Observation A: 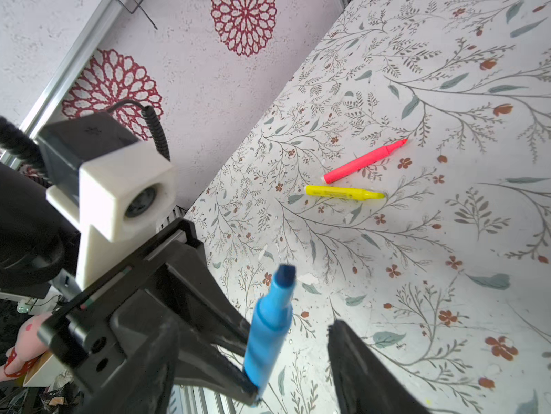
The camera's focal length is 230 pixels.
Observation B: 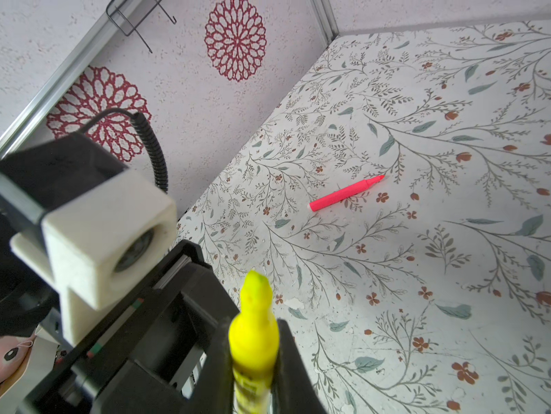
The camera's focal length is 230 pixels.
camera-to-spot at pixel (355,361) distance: 27.8 centimetres
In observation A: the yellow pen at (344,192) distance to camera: 34.3 centimetres
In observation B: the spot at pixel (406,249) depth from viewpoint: 30.7 centimetres
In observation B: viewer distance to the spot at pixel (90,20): 41.2 centimetres
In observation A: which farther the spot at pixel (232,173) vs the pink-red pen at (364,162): the spot at pixel (232,173)
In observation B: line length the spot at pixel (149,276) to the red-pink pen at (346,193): 31.5 centimetres
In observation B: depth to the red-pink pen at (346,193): 37.8 centimetres
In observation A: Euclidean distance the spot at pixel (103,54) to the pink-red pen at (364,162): 55.8 centimetres
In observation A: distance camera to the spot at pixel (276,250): 38.7 centimetres
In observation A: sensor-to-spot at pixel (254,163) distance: 53.5 centimetres
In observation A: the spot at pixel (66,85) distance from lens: 42.2 centimetres
